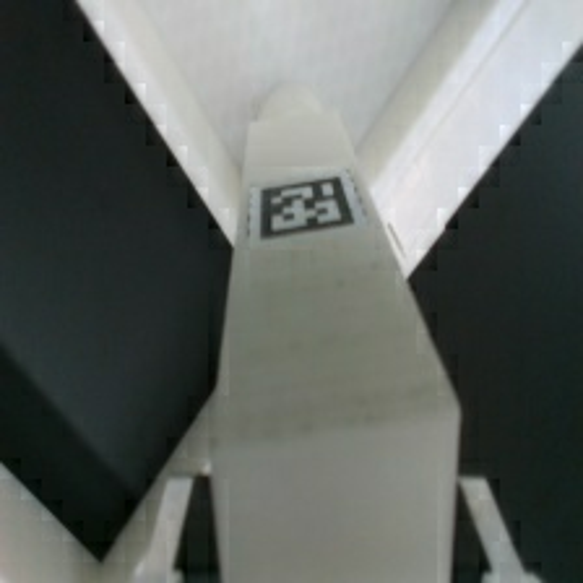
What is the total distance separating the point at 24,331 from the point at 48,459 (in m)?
0.042

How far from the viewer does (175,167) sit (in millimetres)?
173

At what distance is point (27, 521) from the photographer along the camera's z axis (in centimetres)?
20.4

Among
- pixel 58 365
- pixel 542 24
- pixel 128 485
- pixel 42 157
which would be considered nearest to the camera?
pixel 542 24

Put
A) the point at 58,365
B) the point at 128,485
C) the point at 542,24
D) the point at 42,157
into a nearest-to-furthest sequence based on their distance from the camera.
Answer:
the point at 542,24 → the point at 42,157 → the point at 58,365 → the point at 128,485

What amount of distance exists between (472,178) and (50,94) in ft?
0.533

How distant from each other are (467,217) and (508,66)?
5.3 cm

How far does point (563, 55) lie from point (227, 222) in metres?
0.123

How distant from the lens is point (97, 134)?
16.6 cm

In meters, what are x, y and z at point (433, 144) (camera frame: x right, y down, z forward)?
(0.050, -0.029, 0.149)

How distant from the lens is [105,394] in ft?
0.652

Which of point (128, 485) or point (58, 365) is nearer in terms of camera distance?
point (58, 365)

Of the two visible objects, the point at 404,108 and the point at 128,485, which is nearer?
the point at 404,108

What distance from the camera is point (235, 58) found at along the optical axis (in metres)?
0.161

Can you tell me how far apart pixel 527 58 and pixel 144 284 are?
0.526 feet

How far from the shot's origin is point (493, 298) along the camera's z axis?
7.97 inches

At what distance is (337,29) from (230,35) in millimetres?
41

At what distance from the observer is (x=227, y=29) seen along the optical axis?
15.8 centimetres

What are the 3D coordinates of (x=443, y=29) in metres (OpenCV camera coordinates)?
(0.056, -0.054, 0.155)

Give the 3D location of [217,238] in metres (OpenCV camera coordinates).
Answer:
(-0.035, -0.012, 0.183)

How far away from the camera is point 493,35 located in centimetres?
14.0

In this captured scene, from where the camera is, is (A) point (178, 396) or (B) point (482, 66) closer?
(B) point (482, 66)

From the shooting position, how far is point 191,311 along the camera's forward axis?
0.191m
